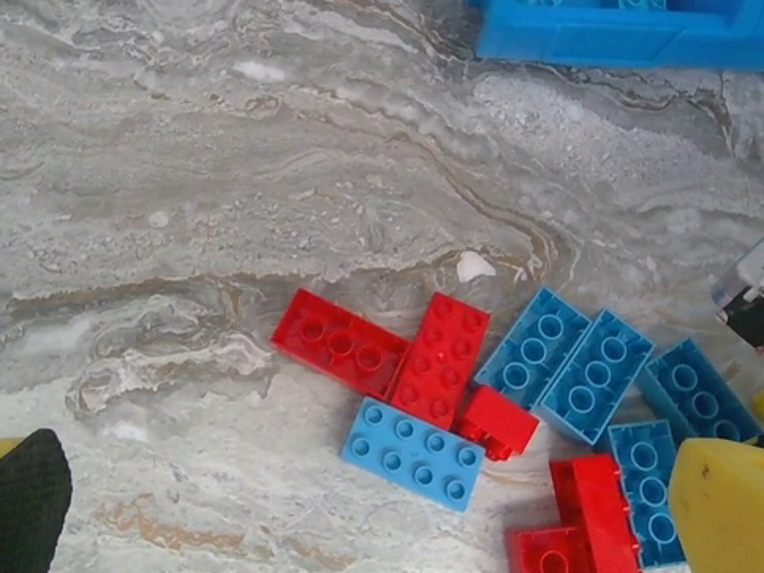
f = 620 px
The width of the blue brick at 397,445 is 3.1 cm.
The depth of the light blue lego at 682,385 is 31.7 cm.
Measured along its longest side, the blue brick at 397,445 is about 6.3 cm.
Side to side, the width of the red lego at 492,421 is about 3.2 cm.
Looking through the camera, the red lego at 492,421 is about 29.1 cm away.
Measured from the camera, the blue brick at 397,445 is 29.7 cm away.
